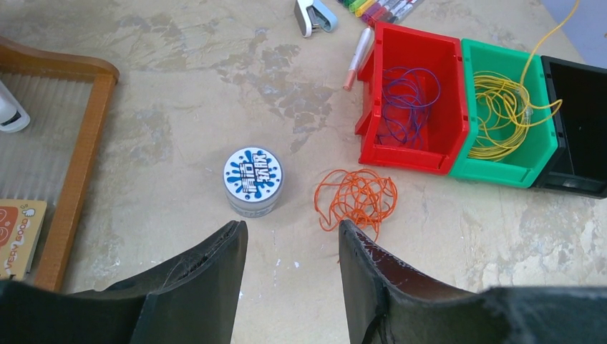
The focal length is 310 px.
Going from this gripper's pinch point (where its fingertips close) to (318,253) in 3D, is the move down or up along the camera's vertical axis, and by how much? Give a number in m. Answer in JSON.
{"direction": "down", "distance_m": 0.069}

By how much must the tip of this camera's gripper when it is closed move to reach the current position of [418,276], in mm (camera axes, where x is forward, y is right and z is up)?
(-66, 37, -2)

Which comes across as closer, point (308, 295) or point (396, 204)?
point (308, 295)

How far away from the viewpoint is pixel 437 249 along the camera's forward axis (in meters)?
0.40

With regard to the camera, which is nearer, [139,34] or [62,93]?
[62,93]

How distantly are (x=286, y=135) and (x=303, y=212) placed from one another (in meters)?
0.10

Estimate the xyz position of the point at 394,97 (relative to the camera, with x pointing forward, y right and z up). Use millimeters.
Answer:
(442, 124, 112)

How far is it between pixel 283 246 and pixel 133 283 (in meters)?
0.30

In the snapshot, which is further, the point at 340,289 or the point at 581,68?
the point at 581,68

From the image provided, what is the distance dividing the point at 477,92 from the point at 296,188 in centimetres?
30.1

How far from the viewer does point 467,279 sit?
390mm

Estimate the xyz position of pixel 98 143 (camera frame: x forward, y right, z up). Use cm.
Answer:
(35.1, -24.1, 3.6)

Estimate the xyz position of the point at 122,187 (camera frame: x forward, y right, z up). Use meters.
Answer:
(0.356, -0.217, -0.014)

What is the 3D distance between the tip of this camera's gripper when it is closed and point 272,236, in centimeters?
22.7

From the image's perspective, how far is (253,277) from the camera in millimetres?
349

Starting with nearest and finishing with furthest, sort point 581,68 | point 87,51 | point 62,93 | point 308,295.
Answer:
point 308,295
point 62,93
point 87,51
point 581,68

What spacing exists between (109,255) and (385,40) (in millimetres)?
425

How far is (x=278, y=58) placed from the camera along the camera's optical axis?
0.45 m

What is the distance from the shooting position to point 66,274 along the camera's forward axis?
1.048ft

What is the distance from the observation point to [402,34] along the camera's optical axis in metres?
0.40

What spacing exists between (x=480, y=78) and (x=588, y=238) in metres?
0.28

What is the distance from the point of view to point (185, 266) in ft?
0.28

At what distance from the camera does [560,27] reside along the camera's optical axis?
1.885ft

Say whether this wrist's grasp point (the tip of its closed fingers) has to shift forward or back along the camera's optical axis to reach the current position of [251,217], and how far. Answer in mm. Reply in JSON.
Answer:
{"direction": "forward", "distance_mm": 220}

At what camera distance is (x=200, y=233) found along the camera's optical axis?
1.164 ft

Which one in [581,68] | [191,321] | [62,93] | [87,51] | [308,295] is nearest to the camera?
[191,321]

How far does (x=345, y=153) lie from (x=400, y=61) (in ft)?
0.53
